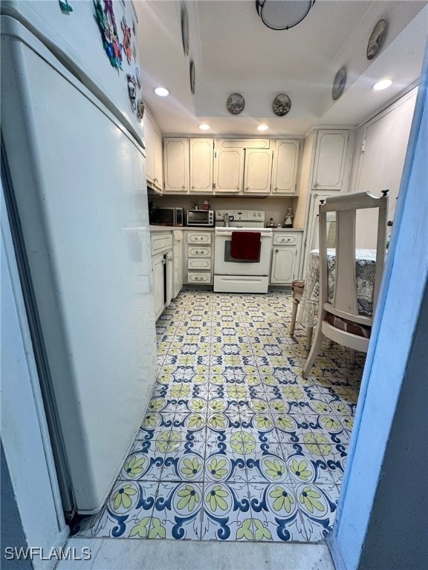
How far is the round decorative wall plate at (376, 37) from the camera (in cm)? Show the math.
Edges: (384, 18), (369, 60)
Actual span ~ 33.7 cm
Apparent span = sqrt((384 - 369)**2 + (60 - 18)**2) = 45 px
Focal length ~ 220 px
Distance = focal length * actual span / apparent span = 220 * 33.7 / 45 = 164.8 cm
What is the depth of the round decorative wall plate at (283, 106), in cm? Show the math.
Edges: (281, 93), (281, 117)
Actual span ~ 28.4 cm
Apparent span = 117 - 93 = 24 px
Distance = focal length * actual span / apparent span = 220 * 28.4 / 24 = 260.3 cm
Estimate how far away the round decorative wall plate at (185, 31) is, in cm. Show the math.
Edges: (183, 2), (186, 56)
Actual span ~ 38.7 cm
Apparent span = sqrt((186 - 183)**2 + (56 - 2)**2) = 54 px
Distance = focal length * actual span / apparent span = 220 * 38.7 / 54 = 157.7 cm
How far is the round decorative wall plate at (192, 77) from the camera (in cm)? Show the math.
Edges: (192, 60), (192, 94)
Actual span ~ 32.6 cm
Apparent span = 94 - 60 = 34 px
Distance = focal length * actual span / apparent span = 220 * 32.6 / 34 = 210.9 cm
